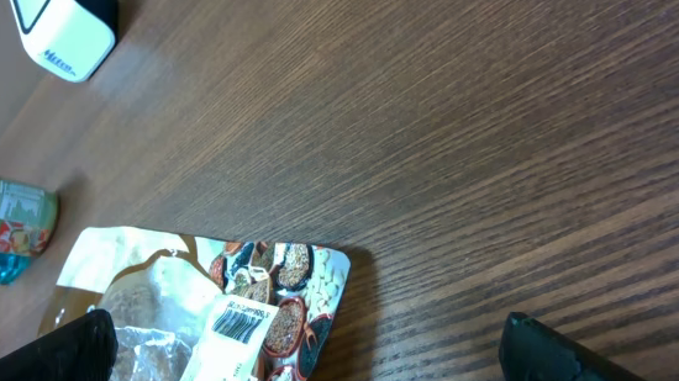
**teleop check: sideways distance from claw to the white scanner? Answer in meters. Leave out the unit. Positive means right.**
-0.232

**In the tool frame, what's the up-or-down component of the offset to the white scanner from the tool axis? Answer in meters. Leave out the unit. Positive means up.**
0.073

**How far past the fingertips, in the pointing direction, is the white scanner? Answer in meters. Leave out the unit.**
0.336

